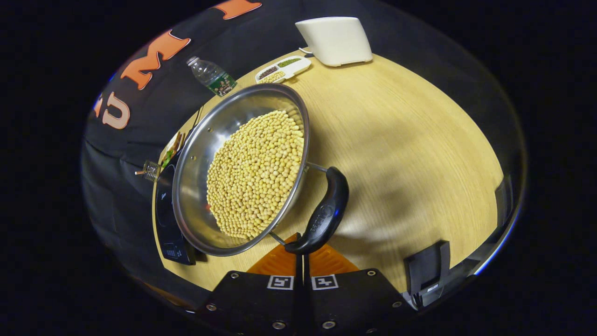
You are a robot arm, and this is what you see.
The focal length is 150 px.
> For my depth test, please say which of point (316,78) and point (294,264) is the farther object.
point (316,78)
> Let me check the distance from point (321,90) to point (316,78). Use centimeters. Leave out the unit.
5.6
> Depth reading at point (210,124), in centimeters? Leave out the unit.
23.7
